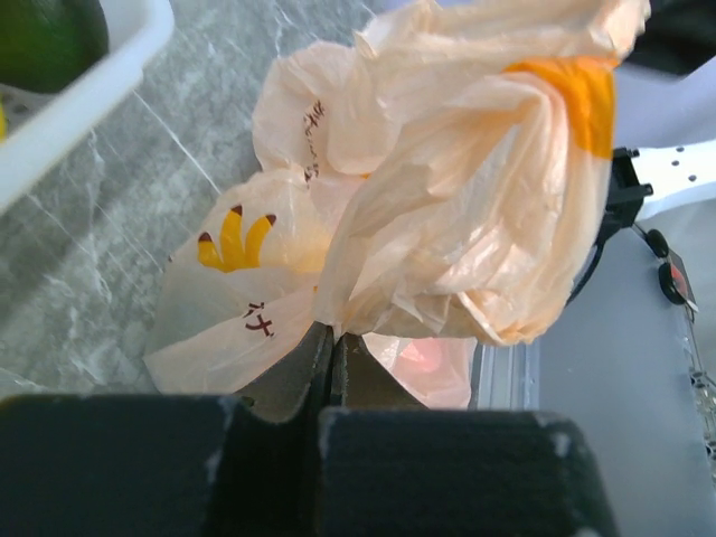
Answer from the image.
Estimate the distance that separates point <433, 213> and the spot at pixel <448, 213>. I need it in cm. Roughly 0.4 cm.
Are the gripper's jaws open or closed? The jaws are closed, pinching the thin plastic between their tips.
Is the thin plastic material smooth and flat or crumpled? It is crumpled and bunched up.
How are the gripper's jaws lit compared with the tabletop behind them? The jaws look dark and shadowy, while the tabletop is more brightly lit.
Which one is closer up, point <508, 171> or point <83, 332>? Point <508, 171>.
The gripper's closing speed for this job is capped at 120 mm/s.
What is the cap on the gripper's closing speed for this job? The closing speed is capped at 120 mm/s.
